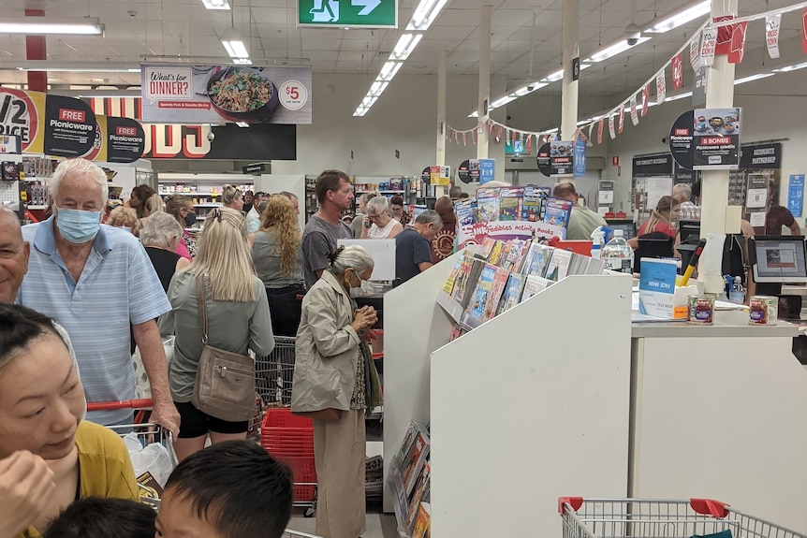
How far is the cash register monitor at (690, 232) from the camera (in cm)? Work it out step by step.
Edge pixels: (695, 219), (695, 243)
Actual size ≈ 20.3 cm
Size in pixels = 243 - 219 = 24 px
Focal length ≈ 690 px
Depth = focal length * actual size / size in pixels = 690 * 20.3 / 24 = 583.6 cm
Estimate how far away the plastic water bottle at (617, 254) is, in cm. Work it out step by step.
Edge pixels: (617, 229), (617, 271)
Actual size ≈ 18.3 cm
Size in pixels = 271 - 229 = 42 px
Depth = focal length * actual size / size in pixels = 690 * 18.3 / 42 = 300.6 cm
